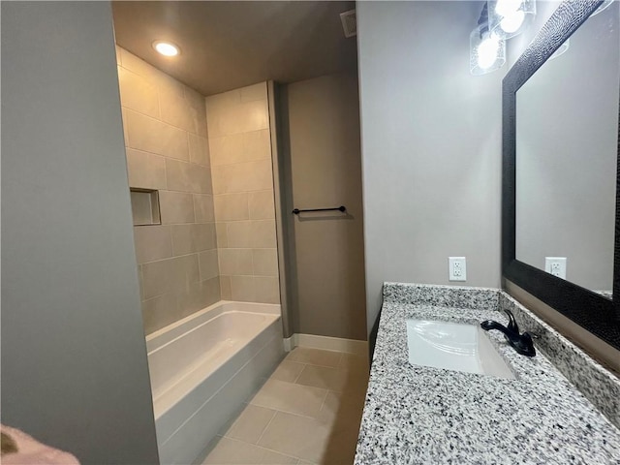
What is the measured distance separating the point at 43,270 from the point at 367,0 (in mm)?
1686

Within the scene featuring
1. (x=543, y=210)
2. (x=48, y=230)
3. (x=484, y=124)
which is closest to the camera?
(x=48, y=230)

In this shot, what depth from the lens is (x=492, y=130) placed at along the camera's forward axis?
3.57 feet

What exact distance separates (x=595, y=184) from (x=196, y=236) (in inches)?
95.1

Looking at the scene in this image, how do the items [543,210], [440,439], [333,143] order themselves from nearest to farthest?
[440,439] → [543,210] → [333,143]

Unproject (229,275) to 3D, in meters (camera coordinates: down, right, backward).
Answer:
(0.45, -0.84, -2.49)

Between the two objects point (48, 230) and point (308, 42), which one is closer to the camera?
point (48, 230)

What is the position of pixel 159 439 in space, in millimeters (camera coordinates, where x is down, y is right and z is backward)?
(982, -715, -1143)

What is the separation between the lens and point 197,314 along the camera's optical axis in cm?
219

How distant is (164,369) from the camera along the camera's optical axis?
6.03 feet

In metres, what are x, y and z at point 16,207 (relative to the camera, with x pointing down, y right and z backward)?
(-0.06, -0.72, -0.59)

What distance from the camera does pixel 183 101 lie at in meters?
2.13

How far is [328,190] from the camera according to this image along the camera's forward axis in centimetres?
222

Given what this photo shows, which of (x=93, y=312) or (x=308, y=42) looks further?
(x=308, y=42)

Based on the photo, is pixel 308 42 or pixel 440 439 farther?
pixel 308 42

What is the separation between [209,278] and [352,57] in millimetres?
2316

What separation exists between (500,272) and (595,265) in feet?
1.80

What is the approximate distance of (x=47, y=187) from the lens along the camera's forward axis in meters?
0.65

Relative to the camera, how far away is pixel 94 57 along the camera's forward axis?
30.4 inches

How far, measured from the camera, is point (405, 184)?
1218 mm

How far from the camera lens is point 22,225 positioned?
0.60 meters

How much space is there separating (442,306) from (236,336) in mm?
1947

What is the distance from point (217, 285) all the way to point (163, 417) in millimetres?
1392
